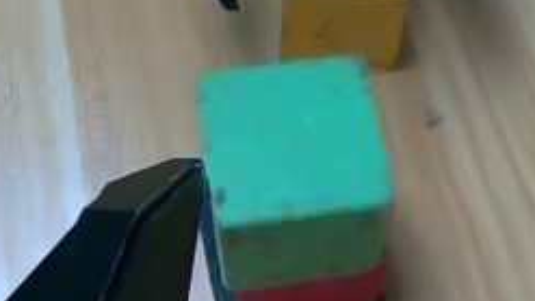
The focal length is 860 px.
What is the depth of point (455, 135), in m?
0.28
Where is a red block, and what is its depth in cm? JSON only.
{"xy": [334, 297], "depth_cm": 23.5}
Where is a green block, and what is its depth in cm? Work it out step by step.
Position in the image: (302, 174)
Opposite edges: (282, 63), (316, 277)
Size in the image = √((316 - 282)² + (277 - 63)²) = 217 px
Physical size ≈ 5.4 cm
Distance = focal length · physical size / size in the image = 860 · 5.4 / 217 = 21.4 cm
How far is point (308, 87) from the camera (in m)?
0.21
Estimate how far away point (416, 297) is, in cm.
25.3
